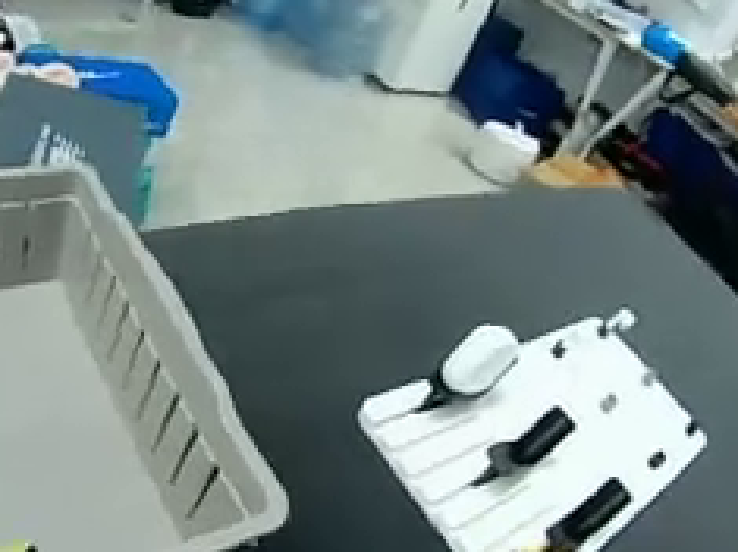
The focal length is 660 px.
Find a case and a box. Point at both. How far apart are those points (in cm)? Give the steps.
Case: pixel (478, 359), depth ~ 38.8 cm
Box: pixel (177, 434), depth ~ 30.3 cm
Difference in the image plane ~ 16.9 cm
Depth difference = 38.8 - 30.3 = 8.5 cm
Distance = sqrt(difference in the image plane**2 + depth difference**2) = sqrt(16.9**2 + 8.5**2) = 18.9 cm
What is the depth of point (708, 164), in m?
2.161
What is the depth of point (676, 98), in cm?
238.9
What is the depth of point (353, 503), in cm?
35.3
